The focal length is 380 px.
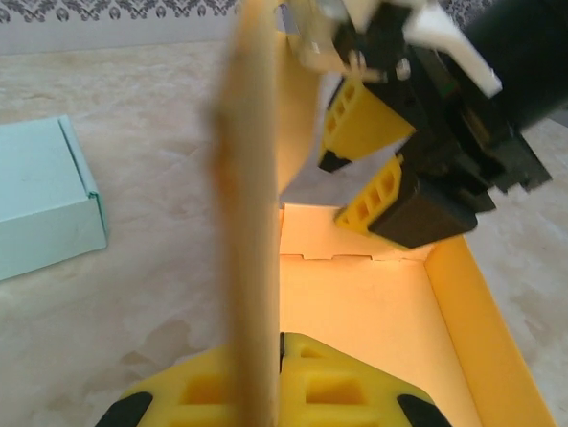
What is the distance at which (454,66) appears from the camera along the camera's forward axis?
6.16 inches

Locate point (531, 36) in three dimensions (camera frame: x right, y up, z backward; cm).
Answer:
(9.4, 6.7, -14.5)

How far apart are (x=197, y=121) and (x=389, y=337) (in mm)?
275

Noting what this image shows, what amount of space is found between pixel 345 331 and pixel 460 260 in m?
0.080

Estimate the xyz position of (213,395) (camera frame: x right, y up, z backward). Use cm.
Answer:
(-1.4, -3.5, -7.1)

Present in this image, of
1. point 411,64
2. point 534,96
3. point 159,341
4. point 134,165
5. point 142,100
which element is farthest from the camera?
point 142,100

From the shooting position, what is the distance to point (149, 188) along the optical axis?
294 mm

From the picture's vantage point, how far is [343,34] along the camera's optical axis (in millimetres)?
128

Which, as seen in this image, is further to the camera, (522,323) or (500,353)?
(522,323)

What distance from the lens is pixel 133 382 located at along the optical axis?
0.605 ft

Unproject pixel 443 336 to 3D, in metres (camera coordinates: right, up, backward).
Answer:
(0.093, -0.072, -0.221)

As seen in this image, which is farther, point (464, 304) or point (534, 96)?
point (464, 304)

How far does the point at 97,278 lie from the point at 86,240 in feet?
0.083

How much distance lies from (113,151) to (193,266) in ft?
0.481

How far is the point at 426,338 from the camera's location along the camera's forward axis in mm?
219

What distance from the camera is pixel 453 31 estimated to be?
0.425ft

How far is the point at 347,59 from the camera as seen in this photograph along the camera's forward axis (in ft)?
0.431

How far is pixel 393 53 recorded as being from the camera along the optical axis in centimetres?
13.0

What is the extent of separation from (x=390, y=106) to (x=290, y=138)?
6.8cm

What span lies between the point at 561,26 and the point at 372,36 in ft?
0.247

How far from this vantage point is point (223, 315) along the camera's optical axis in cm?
22.2

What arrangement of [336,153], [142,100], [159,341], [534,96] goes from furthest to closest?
1. [142,100]
2. [336,153]
3. [159,341]
4. [534,96]

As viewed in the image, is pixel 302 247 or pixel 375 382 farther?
pixel 302 247
